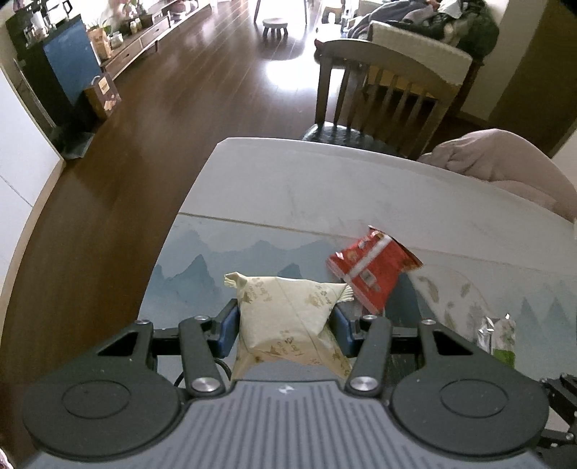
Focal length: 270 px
Of point (95,331) and point (431,291), the one with the larger depth is point (95,331).
In camera coordinates, point (265,86) has a depth of 1.786 m.
Point (336,179) lies at roughly 0.448 m from the camera.
Along the camera's viewing axis, point (406,22) is 1.187 m out.
From where the picture was taken, point (266,55) is about 2.033 m away.
